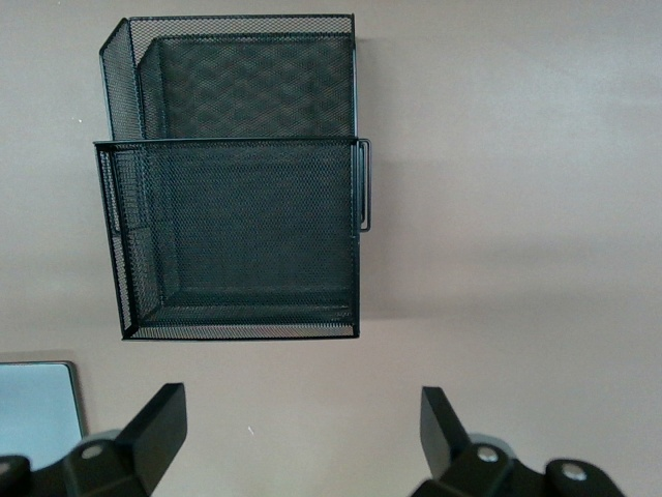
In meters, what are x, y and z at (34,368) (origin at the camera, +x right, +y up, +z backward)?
(-0.438, -0.173, -0.580)

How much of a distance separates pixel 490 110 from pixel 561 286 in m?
0.262

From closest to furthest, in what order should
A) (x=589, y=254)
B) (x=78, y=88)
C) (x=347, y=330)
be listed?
(x=347, y=330), (x=78, y=88), (x=589, y=254)

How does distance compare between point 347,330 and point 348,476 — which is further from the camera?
point 348,476

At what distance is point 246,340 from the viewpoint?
409 mm

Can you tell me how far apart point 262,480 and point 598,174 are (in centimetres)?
66.4

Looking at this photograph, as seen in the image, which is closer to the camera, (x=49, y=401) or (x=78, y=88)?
(x=78, y=88)

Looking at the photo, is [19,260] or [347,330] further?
[19,260]

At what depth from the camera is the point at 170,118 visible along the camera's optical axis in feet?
1.678

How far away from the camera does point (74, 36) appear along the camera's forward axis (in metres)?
0.493

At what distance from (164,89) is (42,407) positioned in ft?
1.639

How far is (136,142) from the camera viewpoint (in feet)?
1.245

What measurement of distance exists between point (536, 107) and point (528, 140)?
1.64 inches

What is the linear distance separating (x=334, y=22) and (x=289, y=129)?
139 mm

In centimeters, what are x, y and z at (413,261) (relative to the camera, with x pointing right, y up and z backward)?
(10.9, -1.6, -55.1)

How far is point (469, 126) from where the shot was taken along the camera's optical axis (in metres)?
0.514

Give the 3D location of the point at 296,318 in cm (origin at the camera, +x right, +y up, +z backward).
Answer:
(-4.2, -7.6, -45.0)

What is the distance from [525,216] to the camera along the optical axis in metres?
0.538

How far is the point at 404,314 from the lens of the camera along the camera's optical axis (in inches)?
22.34

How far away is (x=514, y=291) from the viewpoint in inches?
22.02

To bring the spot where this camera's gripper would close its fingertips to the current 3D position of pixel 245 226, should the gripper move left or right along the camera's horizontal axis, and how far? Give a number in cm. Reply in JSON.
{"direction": "left", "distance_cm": 10.7}

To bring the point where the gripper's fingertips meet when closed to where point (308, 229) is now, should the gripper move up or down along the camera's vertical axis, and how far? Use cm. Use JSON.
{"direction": "up", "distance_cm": 8.7}

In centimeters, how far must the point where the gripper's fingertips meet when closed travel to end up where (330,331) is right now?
25.5

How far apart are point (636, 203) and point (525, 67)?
0.237 meters

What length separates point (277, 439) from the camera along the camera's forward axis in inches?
24.04

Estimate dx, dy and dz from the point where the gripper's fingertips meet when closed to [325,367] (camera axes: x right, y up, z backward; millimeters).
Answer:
(-1, -111, -421)

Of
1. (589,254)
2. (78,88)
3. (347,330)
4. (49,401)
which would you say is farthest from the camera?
(49,401)
